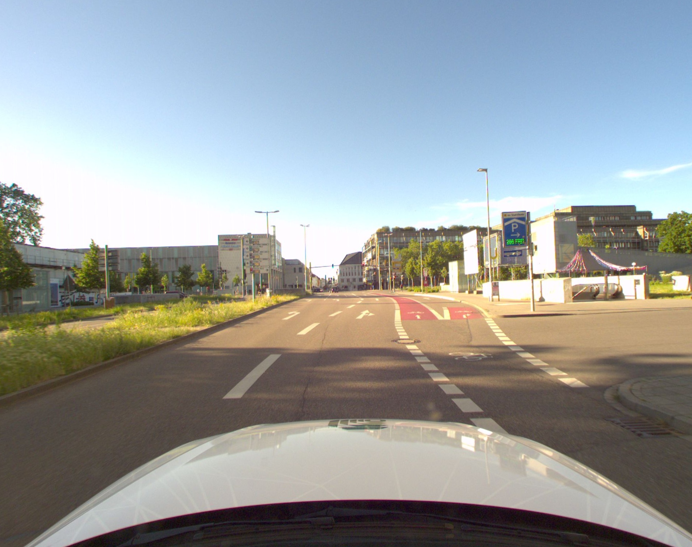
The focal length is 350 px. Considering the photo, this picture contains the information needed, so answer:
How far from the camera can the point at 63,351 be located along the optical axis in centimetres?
654

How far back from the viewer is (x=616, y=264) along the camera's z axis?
62.3 meters

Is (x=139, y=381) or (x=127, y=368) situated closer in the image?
(x=139, y=381)

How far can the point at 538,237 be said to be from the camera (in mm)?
73433

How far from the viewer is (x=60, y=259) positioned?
54488 millimetres

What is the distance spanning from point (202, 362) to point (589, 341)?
868 centimetres

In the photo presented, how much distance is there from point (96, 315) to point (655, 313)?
3145 cm

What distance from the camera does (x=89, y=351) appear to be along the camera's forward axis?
22.8 feet

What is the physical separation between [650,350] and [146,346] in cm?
1094

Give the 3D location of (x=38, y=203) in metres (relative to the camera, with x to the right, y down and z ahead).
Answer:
(-49.90, -11.23, 58.65)

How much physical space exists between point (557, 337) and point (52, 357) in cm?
1077

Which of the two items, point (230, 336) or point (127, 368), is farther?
point (230, 336)

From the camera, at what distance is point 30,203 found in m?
57.6

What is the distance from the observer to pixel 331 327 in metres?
12.3

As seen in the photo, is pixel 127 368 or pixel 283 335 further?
pixel 283 335

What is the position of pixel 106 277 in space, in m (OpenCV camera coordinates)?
(-18.99, 0.31, 28.35)

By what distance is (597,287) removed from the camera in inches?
873

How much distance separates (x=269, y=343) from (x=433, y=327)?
544 centimetres

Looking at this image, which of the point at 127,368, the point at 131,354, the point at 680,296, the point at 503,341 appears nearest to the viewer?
the point at 127,368

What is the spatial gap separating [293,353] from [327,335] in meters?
2.61

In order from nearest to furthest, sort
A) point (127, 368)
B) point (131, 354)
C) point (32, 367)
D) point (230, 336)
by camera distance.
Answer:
point (32, 367) → point (127, 368) → point (131, 354) → point (230, 336)

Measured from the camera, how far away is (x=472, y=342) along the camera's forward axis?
9.04 meters

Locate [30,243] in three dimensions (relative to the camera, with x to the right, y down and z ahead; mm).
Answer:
(-52367, -4861, 59867)
